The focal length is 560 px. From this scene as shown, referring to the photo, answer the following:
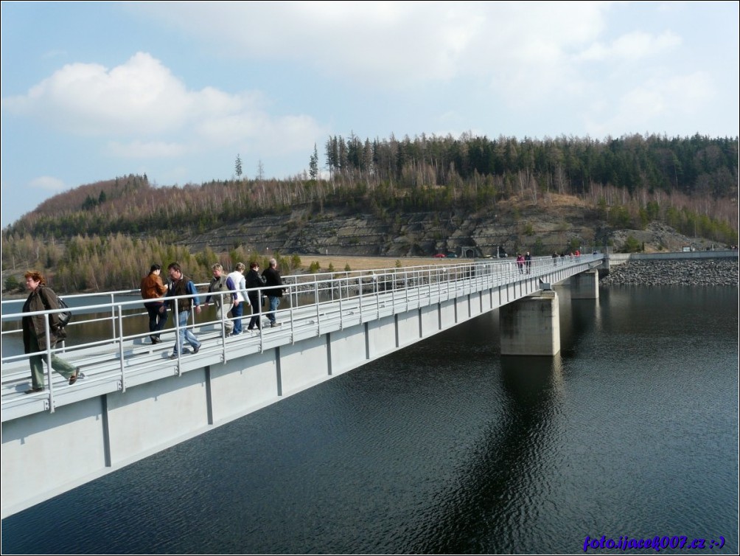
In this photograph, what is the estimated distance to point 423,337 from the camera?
22344 millimetres

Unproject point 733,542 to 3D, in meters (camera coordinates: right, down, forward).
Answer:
(10.61, 7.70, 16.47)

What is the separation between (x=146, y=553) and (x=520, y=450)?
1456 centimetres

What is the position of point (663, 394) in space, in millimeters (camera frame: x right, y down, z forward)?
(15193, 6005, 29219)

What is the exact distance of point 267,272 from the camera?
16.1m

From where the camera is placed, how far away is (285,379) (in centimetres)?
1394

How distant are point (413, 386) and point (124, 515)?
17.9 m

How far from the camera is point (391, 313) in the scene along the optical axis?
61.7 feet

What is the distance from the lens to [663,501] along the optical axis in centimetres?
1845

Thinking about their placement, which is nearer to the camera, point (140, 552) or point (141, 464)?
point (140, 552)

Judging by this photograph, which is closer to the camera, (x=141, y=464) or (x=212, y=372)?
(x=212, y=372)

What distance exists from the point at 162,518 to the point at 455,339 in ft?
109

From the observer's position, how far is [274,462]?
72.8 ft

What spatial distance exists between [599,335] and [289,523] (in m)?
37.2

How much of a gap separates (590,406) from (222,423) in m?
21.8

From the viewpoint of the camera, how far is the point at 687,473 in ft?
66.3

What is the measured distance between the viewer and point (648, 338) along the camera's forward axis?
145 ft

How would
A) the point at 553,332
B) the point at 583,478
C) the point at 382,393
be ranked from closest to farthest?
the point at 583,478, the point at 382,393, the point at 553,332

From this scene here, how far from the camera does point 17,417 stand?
770 centimetres

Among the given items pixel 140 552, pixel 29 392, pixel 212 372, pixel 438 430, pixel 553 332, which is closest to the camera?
pixel 29 392

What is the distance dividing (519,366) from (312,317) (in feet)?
83.0

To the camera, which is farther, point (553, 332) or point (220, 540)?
point (553, 332)

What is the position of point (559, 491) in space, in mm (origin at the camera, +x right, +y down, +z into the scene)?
(6537, 7378, 19531)
